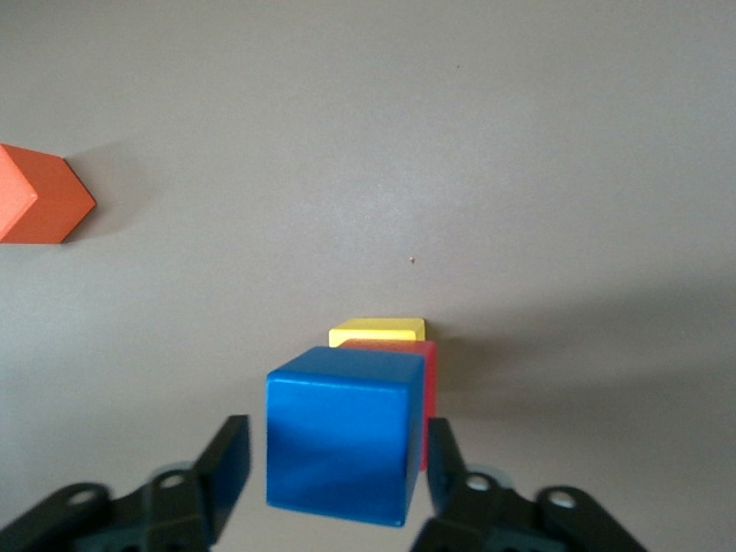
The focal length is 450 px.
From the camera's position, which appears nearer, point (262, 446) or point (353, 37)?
point (353, 37)

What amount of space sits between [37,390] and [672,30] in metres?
0.517

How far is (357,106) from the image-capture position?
292 millimetres

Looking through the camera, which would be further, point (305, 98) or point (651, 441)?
point (305, 98)

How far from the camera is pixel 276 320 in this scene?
0.313m

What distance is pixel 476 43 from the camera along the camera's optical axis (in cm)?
27.3

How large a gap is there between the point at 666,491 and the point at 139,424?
36.5 cm

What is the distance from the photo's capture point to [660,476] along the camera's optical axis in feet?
0.858

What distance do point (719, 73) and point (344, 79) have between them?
216 mm

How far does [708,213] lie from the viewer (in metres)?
0.249

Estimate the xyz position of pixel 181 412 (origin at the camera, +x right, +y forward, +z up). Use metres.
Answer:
(-0.144, 0.335, -0.102)

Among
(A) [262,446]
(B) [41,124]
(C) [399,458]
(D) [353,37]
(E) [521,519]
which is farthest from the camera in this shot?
(B) [41,124]

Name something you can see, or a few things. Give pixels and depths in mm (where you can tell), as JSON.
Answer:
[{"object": "red block", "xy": [428, 386]}, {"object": "blue block", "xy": [343, 432], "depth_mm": 142}]

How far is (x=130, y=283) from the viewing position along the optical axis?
34.0 cm

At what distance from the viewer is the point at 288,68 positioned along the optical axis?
302mm

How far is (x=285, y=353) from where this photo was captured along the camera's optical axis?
312mm

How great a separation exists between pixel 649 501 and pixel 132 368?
14.40 inches

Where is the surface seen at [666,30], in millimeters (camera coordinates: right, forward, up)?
(167, 249, 140)
